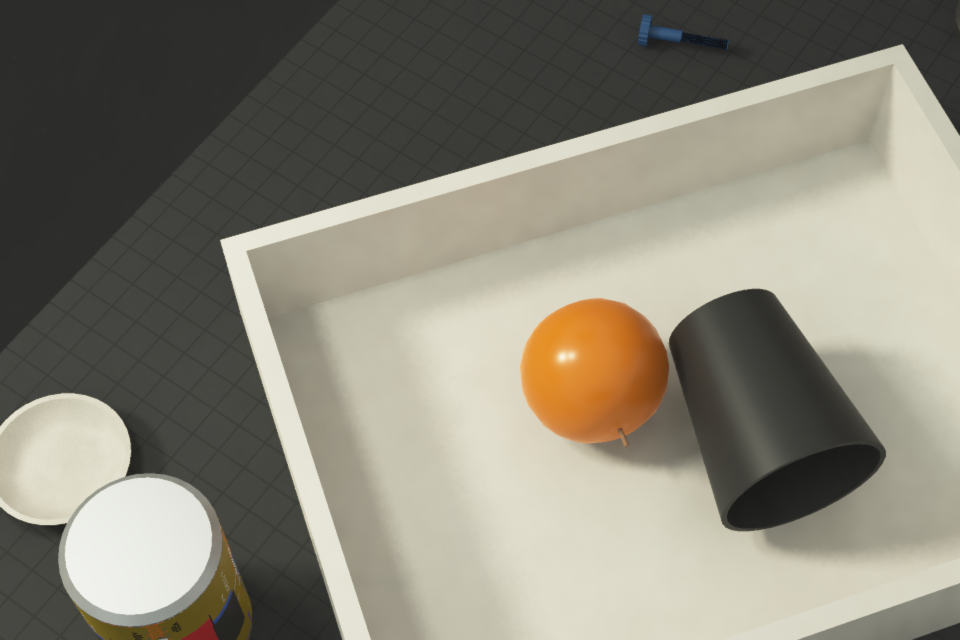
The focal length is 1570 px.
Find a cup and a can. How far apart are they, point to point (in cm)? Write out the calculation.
Cup: pixel (768, 413), depth ≈ 76.7 cm
Can: pixel (153, 564), depth ≈ 70.5 cm
Difference across the image ≈ 29.4 cm
Depth difference = 76.7 - 70.5 = 6.2 cm
Straight-line distance = √(difference across the image² + depth difference²) = √(29.4² + 6.2²) = 30.0 cm
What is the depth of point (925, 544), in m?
0.820
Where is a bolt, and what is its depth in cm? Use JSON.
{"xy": [676, 35], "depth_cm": 98.1}
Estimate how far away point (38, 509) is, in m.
0.831
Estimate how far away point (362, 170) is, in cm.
94.7
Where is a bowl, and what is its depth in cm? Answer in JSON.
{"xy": [59, 456], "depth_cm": 84.9}
